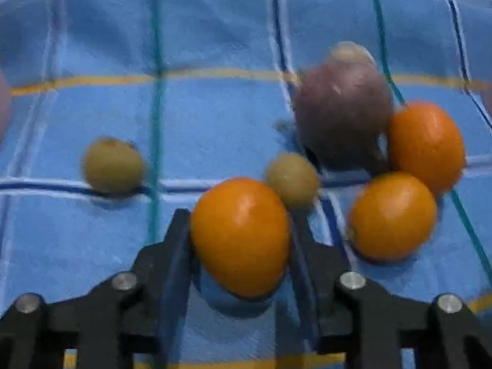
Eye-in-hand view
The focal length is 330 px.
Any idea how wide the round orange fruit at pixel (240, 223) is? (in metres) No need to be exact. 0.03 m.
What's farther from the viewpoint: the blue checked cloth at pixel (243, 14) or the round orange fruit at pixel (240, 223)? The blue checked cloth.
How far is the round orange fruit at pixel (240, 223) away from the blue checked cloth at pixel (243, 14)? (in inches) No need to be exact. 6 in.
